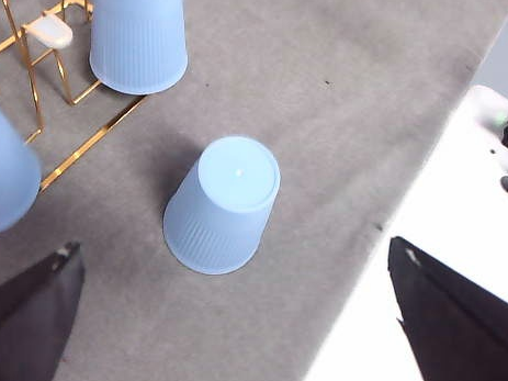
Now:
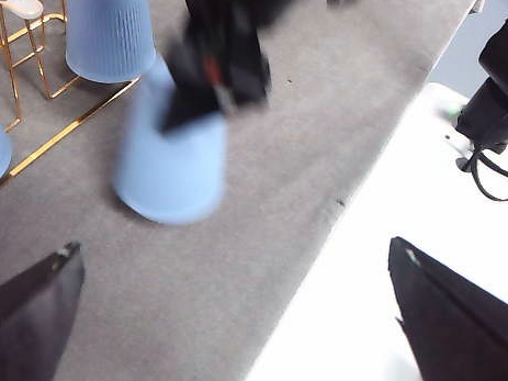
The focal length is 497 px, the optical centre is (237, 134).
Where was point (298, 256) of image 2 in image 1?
[334, 288]
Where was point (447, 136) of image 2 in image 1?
[492, 151]
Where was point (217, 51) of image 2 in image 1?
moved
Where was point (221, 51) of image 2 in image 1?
moved
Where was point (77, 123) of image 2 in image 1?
[102, 132]
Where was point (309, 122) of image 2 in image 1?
[348, 132]
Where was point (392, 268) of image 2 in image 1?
on the gripper
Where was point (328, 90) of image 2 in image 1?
[368, 94]
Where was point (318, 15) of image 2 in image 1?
[359, 2]
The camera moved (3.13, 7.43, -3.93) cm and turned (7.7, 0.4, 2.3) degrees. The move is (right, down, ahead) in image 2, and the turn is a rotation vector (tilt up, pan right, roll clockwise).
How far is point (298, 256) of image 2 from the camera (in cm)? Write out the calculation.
In image 1: (334, 288)
Lens distortion: small
Corrected for the turn = (334, 288) rotated by (-7.7, -0.4, -2.3) degrees = (343, 360)
Parallax in y = 360 - 256 = 104 px
Pixels from centre = 360 - 134 = 226 px
Depth = (focal length * move down - pixels from centre * move ahead) / parallax = (497 * 7.43 - 226 * (-3.93)) / 104 = (3692.71 - (-888.18)) / 104 = 4580.89 / 104 = 44.0 cm
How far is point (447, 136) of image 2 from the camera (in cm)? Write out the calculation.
In image 1: (492, 151)
Lens distortion: small
Corrected for the turn = (492, 151) rotated by (-7.7, -0.4, -2.3) degrees = (493, 208)
Parallax in y = 208 - 136 = 72 px
Pixels from centre = 208 - 134 = 74 px
Depth = (focal length * move down - pixels from centre * move ahead) / parallax = (497 * 7.43 - 74 * (-3.93)) / 72 = (3692.71 - (-290.82)) / 72 = 3983.53 / 72 = 55.3 cm
